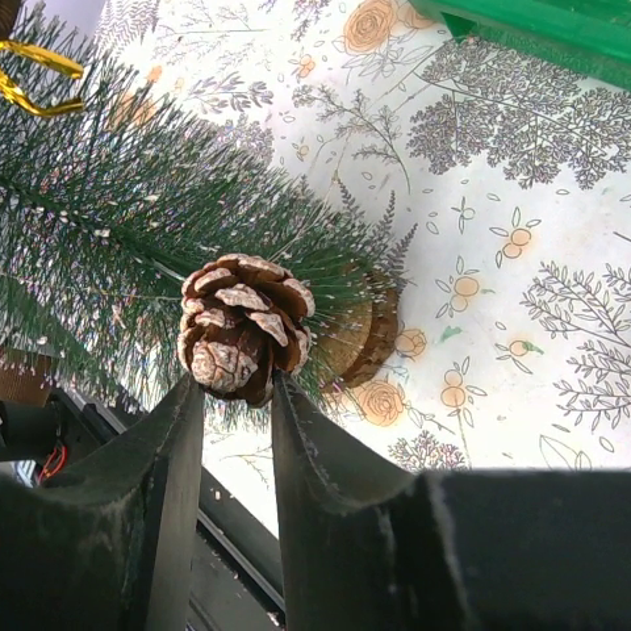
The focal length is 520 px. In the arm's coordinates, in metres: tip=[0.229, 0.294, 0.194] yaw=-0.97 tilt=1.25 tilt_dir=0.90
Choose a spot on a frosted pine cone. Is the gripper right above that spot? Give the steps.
Frosted pine cone: at (242, 326)
Going straight down, the gripper lands at: (453, 419)
Gap right in the picture ≈ 0.016 m (measured in the arm's xy plane; from this camera angle, the point appears left of the landing spot)
Gap up in the picture ≈ 0.012 m
Picture right, in the arm's axes = (cos(yaw), sin(yaw)) = (cos(-0.97), sin(-0.97)) = (0.565, -0.825)
Picture up, in the arm's axes = (-sin(yaw), cos(yaw)) = (0.825, 0.565)
Move = gap right × picture right + gap up × picture up = 0.016 × (0.565, -0.825) + 0.012 × (0.825, 0.565) = (0.019, -0.006) m
New position = tip + move = (0.229, 0.294) + (0.019, -0.006) = (0.248, 0.288) m
Distance to move = √(0.019² + (-0.006)²) = 0.01992 m
Lined up (within 0.02 m)? 0.01992 < 0.02, so yes
